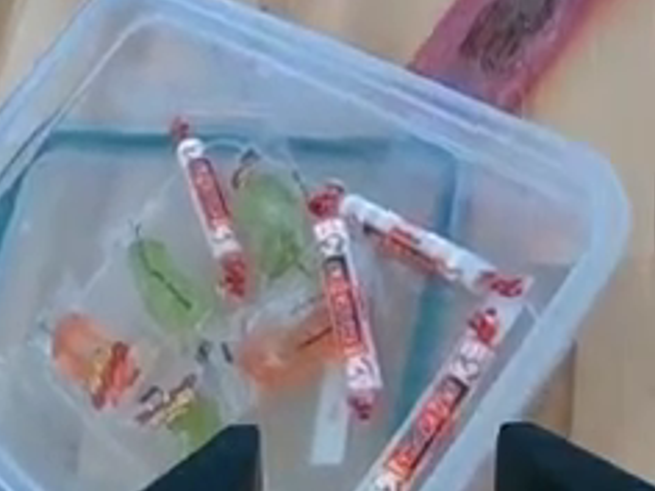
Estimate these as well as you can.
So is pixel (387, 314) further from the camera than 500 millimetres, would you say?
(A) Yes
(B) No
B
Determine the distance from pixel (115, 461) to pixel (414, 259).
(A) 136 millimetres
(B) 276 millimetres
A
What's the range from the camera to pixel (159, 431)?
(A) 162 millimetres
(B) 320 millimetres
B
